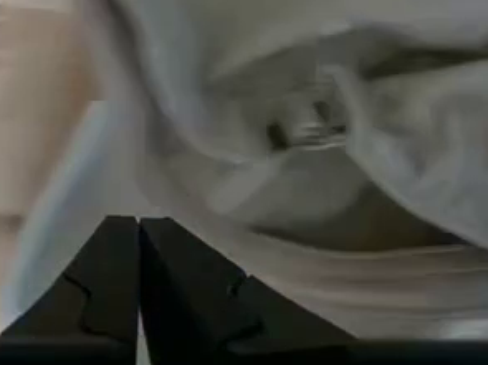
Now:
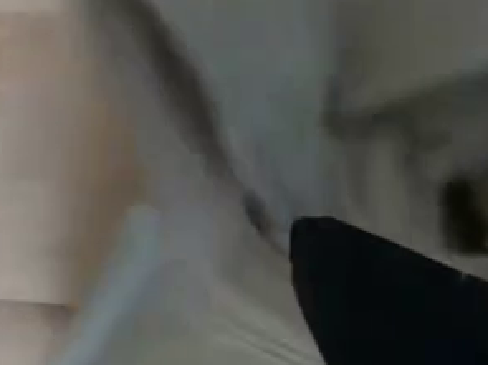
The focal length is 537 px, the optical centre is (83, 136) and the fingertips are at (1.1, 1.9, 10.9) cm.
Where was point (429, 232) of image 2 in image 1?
[252, 151]
